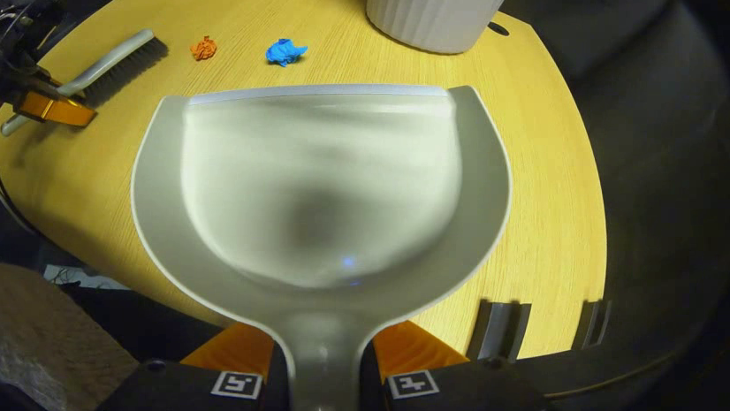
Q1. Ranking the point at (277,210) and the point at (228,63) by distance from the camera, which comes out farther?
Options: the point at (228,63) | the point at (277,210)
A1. the point at (228,63)

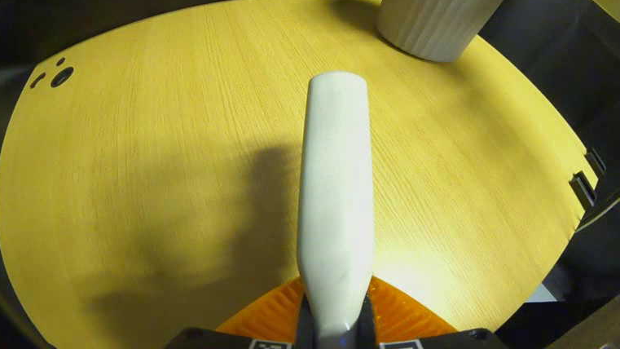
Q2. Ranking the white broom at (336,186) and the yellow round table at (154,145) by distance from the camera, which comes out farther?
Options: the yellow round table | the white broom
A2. the yellow round table

